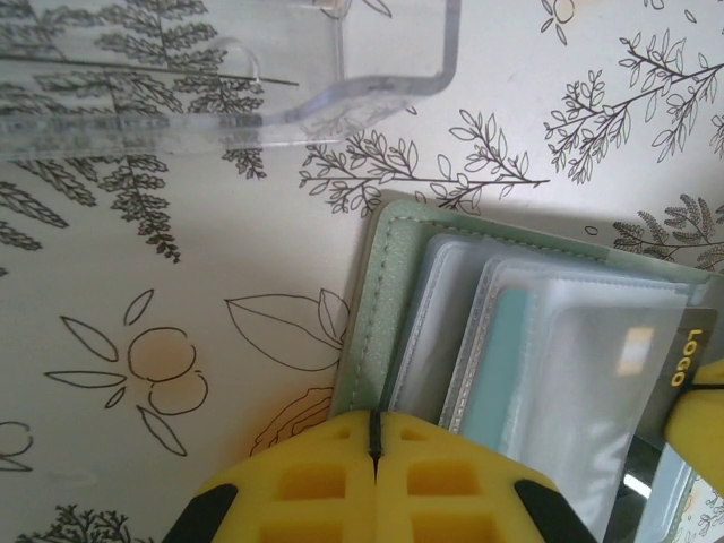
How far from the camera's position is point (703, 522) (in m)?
0.195

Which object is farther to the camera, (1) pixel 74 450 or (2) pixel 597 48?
(2) pixel 597 48

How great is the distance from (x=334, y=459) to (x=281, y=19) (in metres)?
0.071

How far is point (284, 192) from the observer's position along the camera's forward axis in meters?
0.076

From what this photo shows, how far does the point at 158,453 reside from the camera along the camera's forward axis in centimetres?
7.8

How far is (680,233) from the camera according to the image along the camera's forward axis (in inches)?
5.20

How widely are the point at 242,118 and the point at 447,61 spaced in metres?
0.041

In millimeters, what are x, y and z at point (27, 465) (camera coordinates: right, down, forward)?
(-54, 31, 69)

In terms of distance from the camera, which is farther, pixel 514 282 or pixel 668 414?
pixel 668 414

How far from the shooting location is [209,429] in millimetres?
81

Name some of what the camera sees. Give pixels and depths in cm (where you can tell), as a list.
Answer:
- clear tray (226, 79)
- card holder (389, 283): 8.7 cm

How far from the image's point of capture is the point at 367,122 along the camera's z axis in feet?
0.262

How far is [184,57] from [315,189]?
2.8 cm

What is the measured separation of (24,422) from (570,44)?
4.94 inches

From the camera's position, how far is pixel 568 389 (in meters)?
0.090

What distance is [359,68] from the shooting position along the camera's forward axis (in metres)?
0.077

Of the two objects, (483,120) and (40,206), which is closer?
(40,206)

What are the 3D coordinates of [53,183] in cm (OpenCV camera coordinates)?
(-4.4, -1.2, 6.2)
